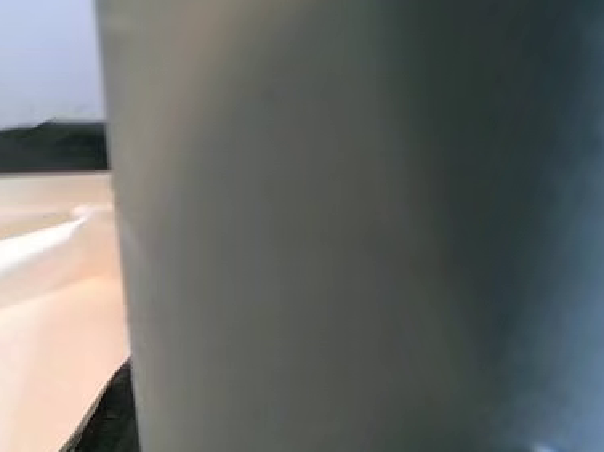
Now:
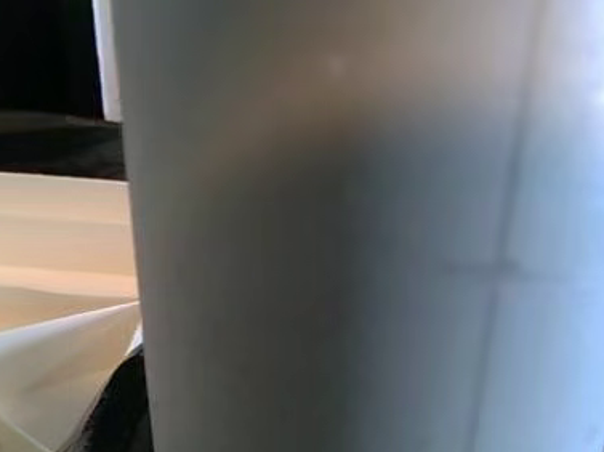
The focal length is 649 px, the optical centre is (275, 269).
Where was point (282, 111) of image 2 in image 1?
out of view
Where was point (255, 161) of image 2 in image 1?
out of view
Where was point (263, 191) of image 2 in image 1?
out of view
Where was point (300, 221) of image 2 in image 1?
out of view
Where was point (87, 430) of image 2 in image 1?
on the gripper
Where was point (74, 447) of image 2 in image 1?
on the gripper
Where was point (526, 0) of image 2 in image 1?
out of view
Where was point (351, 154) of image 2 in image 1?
out of view
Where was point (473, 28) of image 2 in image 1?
out of view
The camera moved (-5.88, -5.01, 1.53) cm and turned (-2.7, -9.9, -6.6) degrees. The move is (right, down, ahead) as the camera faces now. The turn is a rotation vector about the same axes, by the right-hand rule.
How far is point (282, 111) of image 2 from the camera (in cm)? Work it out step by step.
In image 1: out of view, so can't triangulate
Depth by eye ≈ 5.0 cm
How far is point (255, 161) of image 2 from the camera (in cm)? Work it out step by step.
In image 1: out of view, so can't triangulate
Depth by eye ≈ 5.2 cm
